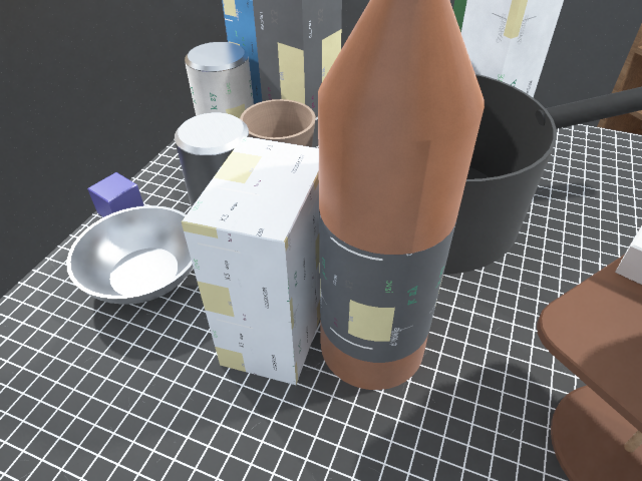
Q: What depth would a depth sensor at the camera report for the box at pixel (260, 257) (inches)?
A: about 12.1 inches
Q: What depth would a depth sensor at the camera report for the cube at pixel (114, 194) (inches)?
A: about 20.5 inches
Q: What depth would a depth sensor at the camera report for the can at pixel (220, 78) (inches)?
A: about 22.6 inches
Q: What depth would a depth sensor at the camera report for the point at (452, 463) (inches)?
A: about 14.1 inches
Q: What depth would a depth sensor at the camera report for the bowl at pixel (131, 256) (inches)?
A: about 19.8 inches
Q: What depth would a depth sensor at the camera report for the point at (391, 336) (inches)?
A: about 13.8 inches
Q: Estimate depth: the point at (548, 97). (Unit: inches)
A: about 90.3 inches
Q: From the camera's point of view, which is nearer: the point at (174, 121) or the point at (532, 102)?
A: the point at (532, 102)
